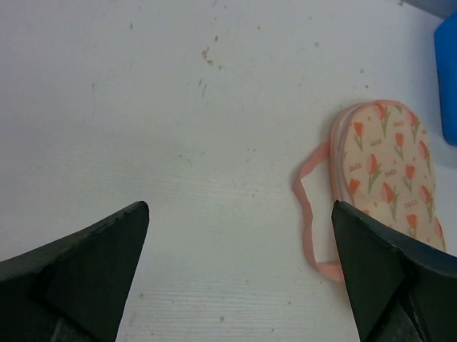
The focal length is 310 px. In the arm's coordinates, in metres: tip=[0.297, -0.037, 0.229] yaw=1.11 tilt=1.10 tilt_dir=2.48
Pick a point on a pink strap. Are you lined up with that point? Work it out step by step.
Pink strap: pixel (330, 269)
Going straight down, the gripper lands at: (178, 214)
Error right in the picture ≈ 0.195 m
Error up in the picture ≈ -0.067 m
Picture right, in the arm's axes = (cos(yaw), sin(yaw)) = (cos(1.11), sin(1.11)) = (0.445, 0.896)
Picture up, in the arm's axes = (-sin(yaw), cos(yaw)) = (-0.896, 0.445)
Move = error right × picture right + error up × picture up = 0.195 × (0.445, 0.896) + (-0.067) × (-0.896, 0.445) = (0.147, 0.145) m
New position = tip + move = (0.297, -0.037) + (0.147, 0.145) = (0.444, 0.108) m
Distance to move = √(0.147² + 0.145²) = 0.206 m
Lined up (within 0.02 m)? 0.206 ≥ 0.02, so no
